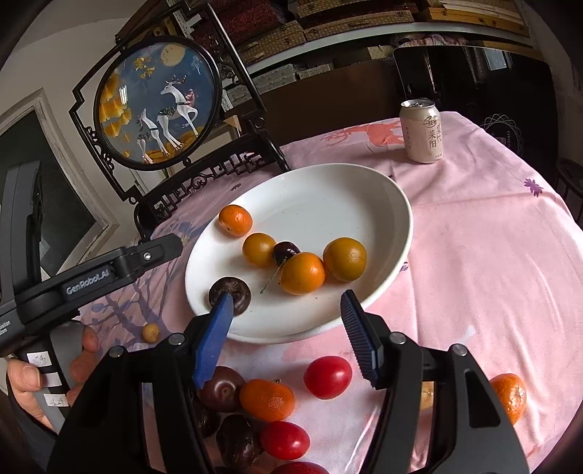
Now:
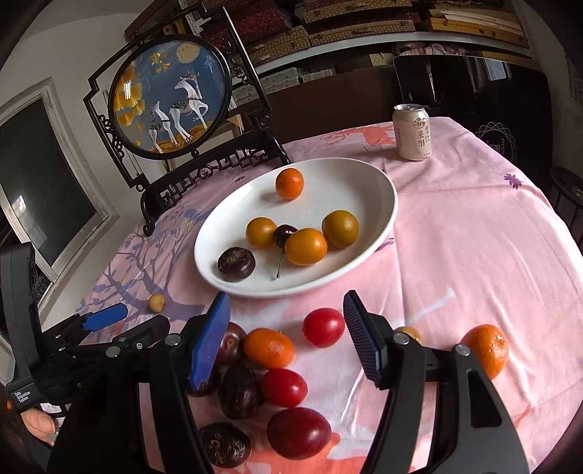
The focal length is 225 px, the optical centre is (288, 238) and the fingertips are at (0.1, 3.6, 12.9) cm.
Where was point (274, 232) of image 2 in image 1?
[273, 250]
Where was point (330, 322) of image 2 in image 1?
[336, 373]
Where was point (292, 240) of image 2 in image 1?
[290, 266]
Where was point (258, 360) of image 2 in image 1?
[256, 413]
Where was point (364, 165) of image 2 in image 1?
[371, 172]
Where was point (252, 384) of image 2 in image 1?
[251, 437]
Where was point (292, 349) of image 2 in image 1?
[292, 399]
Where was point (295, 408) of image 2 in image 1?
[297, 462]
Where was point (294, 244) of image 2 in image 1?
[293, 271]
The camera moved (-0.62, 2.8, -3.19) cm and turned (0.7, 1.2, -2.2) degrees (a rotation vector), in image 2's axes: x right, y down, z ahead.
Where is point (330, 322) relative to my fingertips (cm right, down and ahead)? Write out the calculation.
In image 1: (336, 373)
Lens distortion: too large to triangulate
Estimated depth ≈ 15.1 cm
Right of the camera ≈ 3.0 cm
Down from the camera ≈ 6.0 cm
From the fingertips = (right, down, depth) - fingertips = (3.0, 6.0, 15.1) - (0.1, 3.6, 12.9) = (2.9, 2.4, 2.2) cm
Between the fingers? no
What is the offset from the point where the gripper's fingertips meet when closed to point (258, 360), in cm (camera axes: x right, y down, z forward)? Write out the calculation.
In image 1: (256, 413)
Lens distortion: too large to triangulate
Estimated depth ≈ 14.3 cm
Right of the camera ≈ -2.1 cm
Down from the camera ≈ 8.7 cm
From the fingertips = (right, down, depth) - fingertips = (-2.1, 8.7, 14.3) - (0.1, 3.6, 12.9) = (-2.2, 5.1, 1.4) cm
Between the fingers? no
